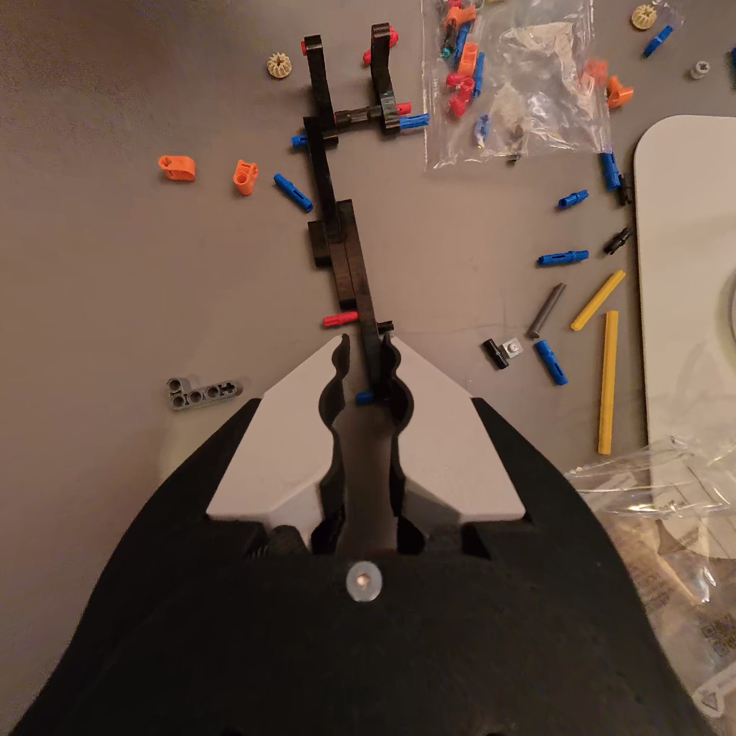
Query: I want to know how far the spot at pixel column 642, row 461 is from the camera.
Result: roughly 150 millimeters
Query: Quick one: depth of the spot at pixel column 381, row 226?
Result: roughly 162 millimeters
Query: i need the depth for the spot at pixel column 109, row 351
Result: roughly 152 millimeters
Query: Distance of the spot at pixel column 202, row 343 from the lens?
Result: roughly 154 millimeters
